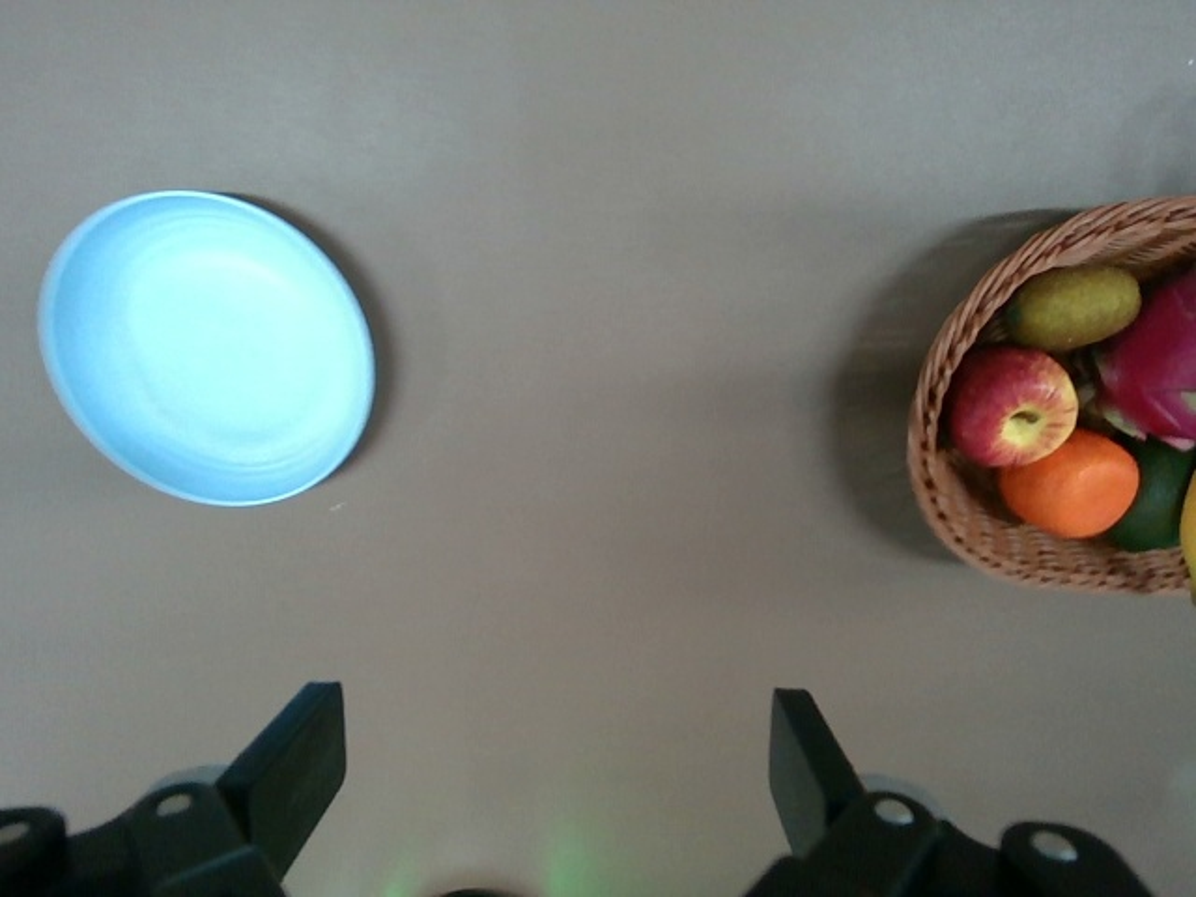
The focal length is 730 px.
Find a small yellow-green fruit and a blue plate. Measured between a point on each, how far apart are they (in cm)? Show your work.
Small yellow-green fruit: at (1066, 309), depth ≈ 40.5 cm
Blue plate: at (210, 354), depth ≈ 46.5 cm
Offset in the image plane ≈ 51.6 cm
Depth offset = 46.5 - 40.5 = 6.0 cm
Distance = √(offset in the image plane² + depth offset²) = √(51.6² + 6.0²) = 51.9 cm
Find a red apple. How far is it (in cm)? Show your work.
Position in the image: (1011, 400)
Edge pixels: (1011, 346), (1011, 464)
Size in the image = 464 - 346 = 118 px
Physical size ≈ 7.0 cm
Depth = focal length · physical size / size in the image = 730 · 7.0 / 118 = 43.3 cm
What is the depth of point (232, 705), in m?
0.567
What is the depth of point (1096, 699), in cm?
58.1
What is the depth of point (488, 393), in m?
0.483
